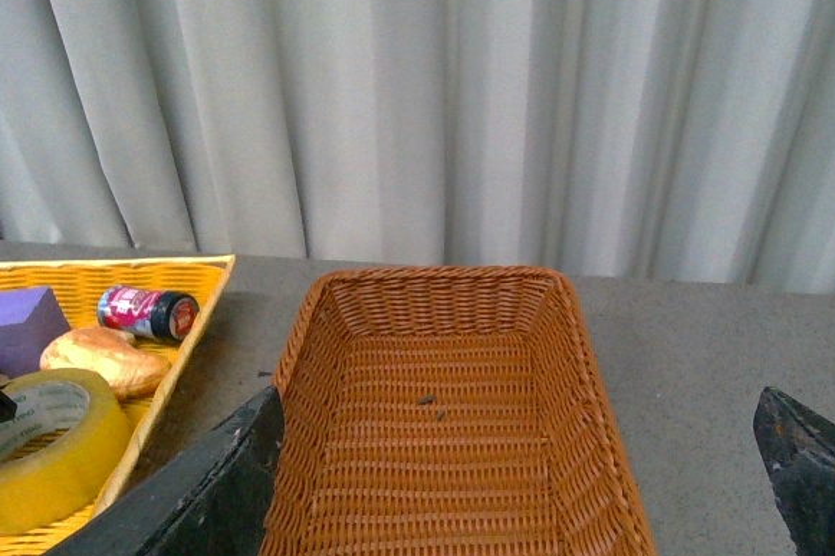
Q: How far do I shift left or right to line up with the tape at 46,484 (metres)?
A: Probably 0.276 metres to the left.
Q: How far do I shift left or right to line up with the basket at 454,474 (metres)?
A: Probably 0.013 metres to the left.
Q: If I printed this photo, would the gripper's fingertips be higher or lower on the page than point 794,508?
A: The gripper's fingertips are higher in the photo.
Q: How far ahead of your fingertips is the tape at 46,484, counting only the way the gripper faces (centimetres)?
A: 17.1 centimetres.
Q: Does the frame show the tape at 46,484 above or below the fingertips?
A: The tape at 46,484 appears below the fingertips in the frame.
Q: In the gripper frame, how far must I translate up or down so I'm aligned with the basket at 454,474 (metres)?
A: It's 0.263 metres down in the gripper's frame.
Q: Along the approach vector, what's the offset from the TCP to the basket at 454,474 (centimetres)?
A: Roughly 20.8 centimetres.
